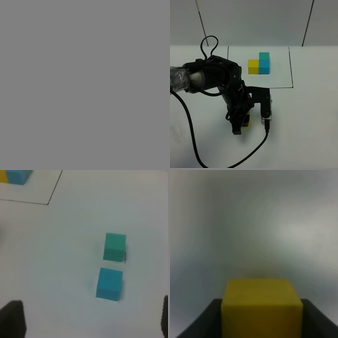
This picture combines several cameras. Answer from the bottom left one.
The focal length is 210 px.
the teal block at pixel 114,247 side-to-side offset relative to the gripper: 6.4 centimetres to the right
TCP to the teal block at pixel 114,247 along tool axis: 28.1 centimetres
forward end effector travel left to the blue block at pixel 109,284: 21.1 centimetres
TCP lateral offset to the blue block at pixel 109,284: 4.6 centimetres to the right
